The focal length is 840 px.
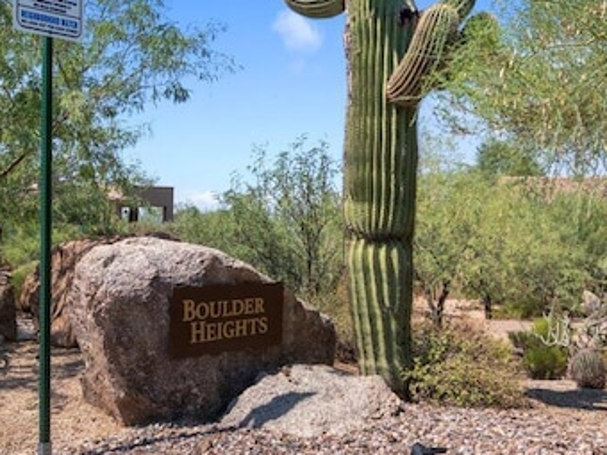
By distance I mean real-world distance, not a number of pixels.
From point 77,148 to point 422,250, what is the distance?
27.8ft

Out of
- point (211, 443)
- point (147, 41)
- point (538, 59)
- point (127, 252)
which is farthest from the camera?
point (147, 41)

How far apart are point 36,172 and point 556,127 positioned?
6.33 m

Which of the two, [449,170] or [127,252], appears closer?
[127,252]

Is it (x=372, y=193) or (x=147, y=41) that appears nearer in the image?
(x=372, y=193)

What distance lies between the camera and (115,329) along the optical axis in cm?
640

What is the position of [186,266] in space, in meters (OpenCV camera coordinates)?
(-0.93, 0.31, 6.63)

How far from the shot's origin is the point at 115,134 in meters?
9.65

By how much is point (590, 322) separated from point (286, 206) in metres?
6.46

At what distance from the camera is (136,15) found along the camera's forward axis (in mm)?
9868

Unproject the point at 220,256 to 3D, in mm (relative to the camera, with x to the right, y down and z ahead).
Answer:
(-692, 235, 6947)

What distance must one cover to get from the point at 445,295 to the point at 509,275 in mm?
3654

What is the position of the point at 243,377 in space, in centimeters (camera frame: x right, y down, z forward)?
(-49, 122, 689)

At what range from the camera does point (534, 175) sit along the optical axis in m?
5.58

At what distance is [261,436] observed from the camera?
230 inches

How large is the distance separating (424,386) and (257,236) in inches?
232

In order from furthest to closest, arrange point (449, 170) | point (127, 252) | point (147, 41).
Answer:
1. point (449, 170)
2. point (147, 41)
3. point (127, 252)

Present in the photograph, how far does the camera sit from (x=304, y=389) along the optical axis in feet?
21.5

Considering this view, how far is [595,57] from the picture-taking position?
4.46m

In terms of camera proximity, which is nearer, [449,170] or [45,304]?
[45,304]

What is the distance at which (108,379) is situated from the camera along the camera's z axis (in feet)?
21.0

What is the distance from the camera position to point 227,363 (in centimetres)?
681

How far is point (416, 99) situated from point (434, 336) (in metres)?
2.58
